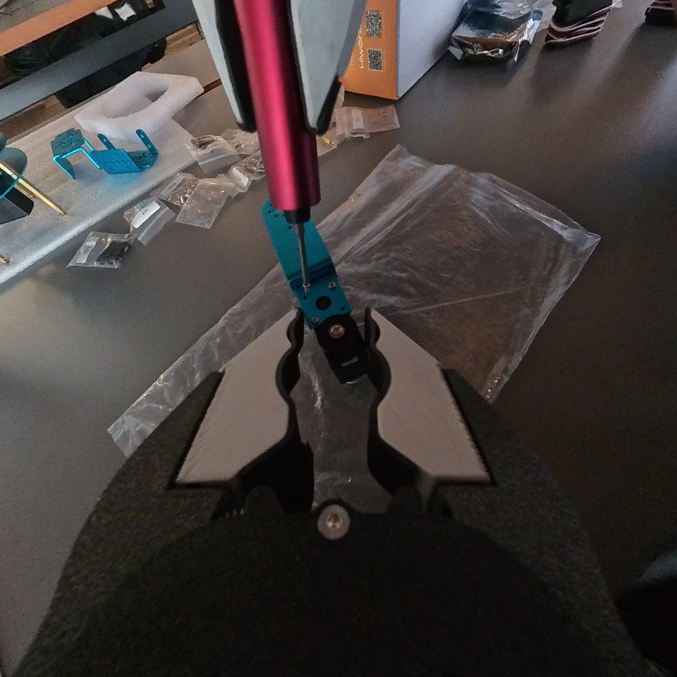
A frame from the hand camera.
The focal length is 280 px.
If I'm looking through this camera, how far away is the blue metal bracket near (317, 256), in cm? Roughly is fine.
The blue metal bracket near (317, 256) sits about 15 cm away.
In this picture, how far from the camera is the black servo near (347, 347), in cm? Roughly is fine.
Estimated at 13 cm.
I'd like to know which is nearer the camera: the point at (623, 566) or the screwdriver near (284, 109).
It looks like the screwdriver near (284, 109) is nearer.
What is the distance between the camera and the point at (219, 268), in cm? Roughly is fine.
Close to 23 cm.
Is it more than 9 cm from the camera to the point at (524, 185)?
yes
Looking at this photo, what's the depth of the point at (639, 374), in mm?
Roughly 148 mm from the viewpoint.
